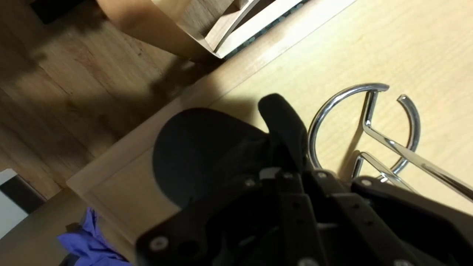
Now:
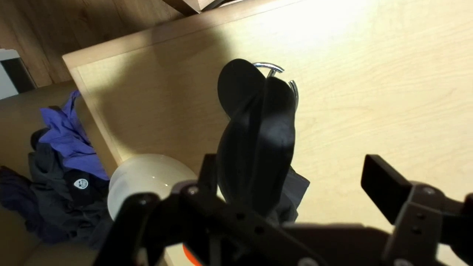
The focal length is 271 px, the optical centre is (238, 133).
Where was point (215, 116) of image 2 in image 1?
hidden
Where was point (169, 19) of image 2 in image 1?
[162, 76]
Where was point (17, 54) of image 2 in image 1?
[14, 172]
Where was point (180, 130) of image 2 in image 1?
hidden
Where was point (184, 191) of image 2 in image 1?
on the gripper
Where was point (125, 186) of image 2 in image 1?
out of view
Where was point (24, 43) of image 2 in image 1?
[17, 158]
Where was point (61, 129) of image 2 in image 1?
[91, 254]
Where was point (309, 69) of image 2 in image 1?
[422, 71]
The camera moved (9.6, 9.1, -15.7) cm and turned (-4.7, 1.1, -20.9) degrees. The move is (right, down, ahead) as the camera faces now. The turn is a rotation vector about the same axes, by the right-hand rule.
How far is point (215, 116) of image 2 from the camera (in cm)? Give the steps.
Match in image 1: hidden, so can't triangulate
Estimated depth ≈ 49.9 cm
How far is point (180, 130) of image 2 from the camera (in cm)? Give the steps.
Match in image 1: hidden, so can't triangulate
Estimated depth ≈ 51.4 cm
